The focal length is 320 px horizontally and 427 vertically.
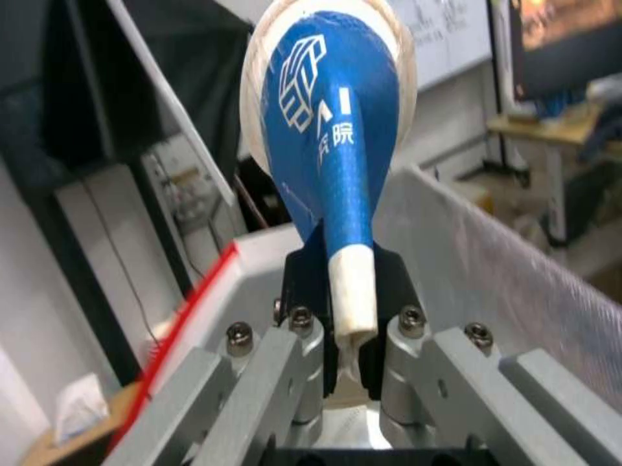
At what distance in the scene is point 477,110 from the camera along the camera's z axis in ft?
7.37

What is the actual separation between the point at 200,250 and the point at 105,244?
0.29m

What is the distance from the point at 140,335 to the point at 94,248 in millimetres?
190

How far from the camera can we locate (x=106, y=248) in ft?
2.40

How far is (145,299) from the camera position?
0.81 metres

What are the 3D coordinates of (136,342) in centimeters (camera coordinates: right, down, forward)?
(-43.6, 19.9, 76.8)

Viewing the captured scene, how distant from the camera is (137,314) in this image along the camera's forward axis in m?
0.78

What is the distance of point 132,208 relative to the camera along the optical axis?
0.82 metres

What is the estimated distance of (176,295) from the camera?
3.046ft

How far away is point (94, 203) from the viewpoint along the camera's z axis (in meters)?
0.73

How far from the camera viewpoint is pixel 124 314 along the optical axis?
75.0cm

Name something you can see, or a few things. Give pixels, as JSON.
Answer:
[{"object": "cup", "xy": [334, 142]}]

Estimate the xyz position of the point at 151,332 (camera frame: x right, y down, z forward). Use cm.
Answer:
(-42.0, 19.2, 81.2)
